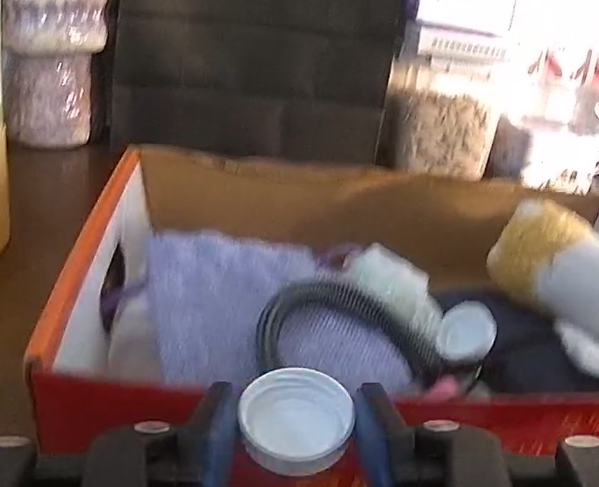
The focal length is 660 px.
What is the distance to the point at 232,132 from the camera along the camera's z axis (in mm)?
597

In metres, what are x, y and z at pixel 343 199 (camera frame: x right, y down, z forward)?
(0.028, -0.028, 0.413)

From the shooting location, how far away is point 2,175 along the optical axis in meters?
0.381

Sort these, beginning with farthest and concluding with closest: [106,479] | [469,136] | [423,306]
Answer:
[469,136] → [423,306] → [106,479]

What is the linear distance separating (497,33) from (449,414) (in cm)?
46.5

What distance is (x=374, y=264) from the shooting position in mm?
310

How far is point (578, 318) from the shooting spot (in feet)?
1.040

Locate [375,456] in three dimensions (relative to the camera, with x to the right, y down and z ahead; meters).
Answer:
(0.013, 0.036, 0.107)

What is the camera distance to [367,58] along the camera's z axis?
58.1cm

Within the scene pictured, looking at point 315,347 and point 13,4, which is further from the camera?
point 13,4

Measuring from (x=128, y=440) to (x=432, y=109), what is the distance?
0.558m

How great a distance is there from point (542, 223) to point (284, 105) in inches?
12.37

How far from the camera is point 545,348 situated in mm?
300

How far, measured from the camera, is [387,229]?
16.71 inches

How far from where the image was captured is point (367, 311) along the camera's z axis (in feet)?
0.931

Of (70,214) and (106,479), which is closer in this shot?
(106,479)

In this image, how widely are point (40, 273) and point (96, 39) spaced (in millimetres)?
267

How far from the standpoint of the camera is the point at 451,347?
0.304 metres

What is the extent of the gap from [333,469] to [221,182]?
0.228 metres

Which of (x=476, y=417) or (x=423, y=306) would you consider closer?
(x=476, y=417)

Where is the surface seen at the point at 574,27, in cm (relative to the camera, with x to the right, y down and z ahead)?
(31.8, -24.9, 68.3)

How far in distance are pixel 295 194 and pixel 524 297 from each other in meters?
0.154

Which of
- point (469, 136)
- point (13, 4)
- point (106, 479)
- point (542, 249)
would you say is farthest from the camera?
point (469, 136)
